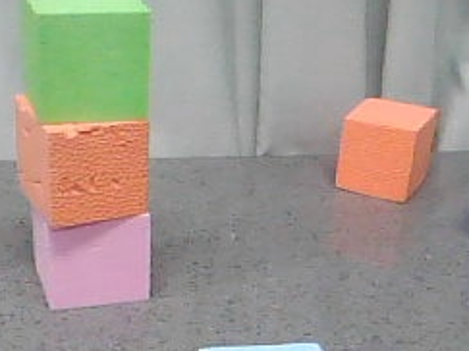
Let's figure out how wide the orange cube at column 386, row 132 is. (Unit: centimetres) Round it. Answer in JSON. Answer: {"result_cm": 8}
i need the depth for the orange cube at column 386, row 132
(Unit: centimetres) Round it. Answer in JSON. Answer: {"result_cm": 72}
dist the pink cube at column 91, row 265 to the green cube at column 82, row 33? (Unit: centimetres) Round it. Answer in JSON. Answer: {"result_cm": 14}
